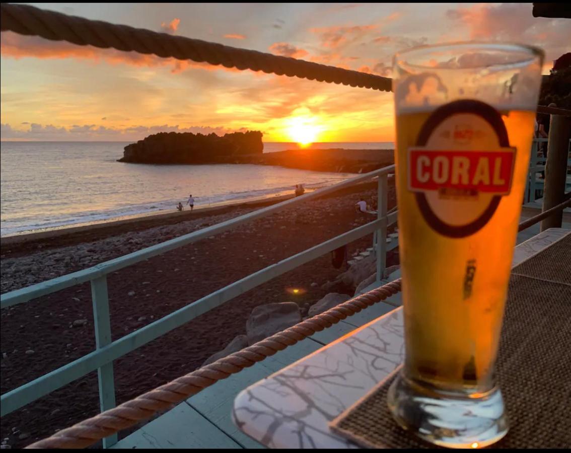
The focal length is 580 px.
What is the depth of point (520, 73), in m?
0.282
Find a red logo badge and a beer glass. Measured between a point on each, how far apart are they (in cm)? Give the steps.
Red logo badge: at (461, 167), depth ~ 27.9 cm
Beer glass: at (459, 227), depth ~ 28.5 cm
Difference across the image ~ 2.9 cm
Depth difference = 28.5 - 27.9 = 0.6 cm
Total distance = sqrt(difference across the image**2 + depth difference**2) = sqrt(2.9**2 + 0.6**2) = 3.0 cm
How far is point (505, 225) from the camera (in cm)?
28.9
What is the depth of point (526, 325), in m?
0.393
